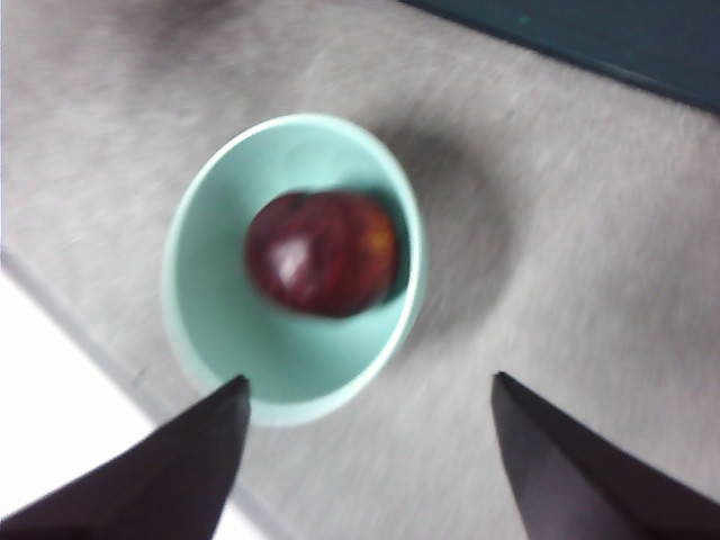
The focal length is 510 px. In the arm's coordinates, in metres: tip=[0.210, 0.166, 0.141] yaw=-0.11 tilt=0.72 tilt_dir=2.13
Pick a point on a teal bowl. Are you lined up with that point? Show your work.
Teal bowl: at (306, 362)
Spot straight below the gripper: (490, 377)
Error right in the image ≈ -0.074 m
Error up in the image ≈ 0.005 m
Image right, in the arm's axes = (cos(yaw), sin(yaw)) = (cos(-0.11), sin(-0.11)) = (0.994, -0.110)
Image up, in the arm's axes = (-sin(yaw), cos(yaw)) = (0.110, 0.994)
Move = error right × image right + error up × image up = -0.074 × (0.994, -0.110) + 0.005 × (0.110, 0.994) = (-0.073, 0.013) m
Target = tip + move = (0.210, 0.166) + (-0.073, 0.013) = (0.137, 0.179) m
Distance to move = √((-0.073)² + 0.013²) = 0.074 m
Lined up (within 0.02 m)? 0.074 ≥ 0.02, so no
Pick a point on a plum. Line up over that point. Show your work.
Plum: at (321, 250)
Spot straight below the gripper: (490, 377)
Error right in the image ≈ -0.048 m
Error up in the image ≈ 0.048 m
Image right, in the arm's axes = (cos(yaw), sin(yaw)) = (cos(-0.11), sin(-0.11)) = (0.994, -0.110)
Image up, in the arm's axes = (-sin(yaw), cos(yaw)) = (0.110, 0.994)
Move = error right × image right + error up × image up = -0.048 × (0.994, -0.110) + 0.048 × (0.110, 0.994) = (-0.042, 0.053) m
Target = tip + move = (0.210, 0.166) + (-0.042, 0.053) = (0.168, 0.219) m
Distance to move = √((-0.042)² + 0.053²) = 0.068 m
Already lined up (within 0.02 m)? 0.068 ≥ 0.02, so no
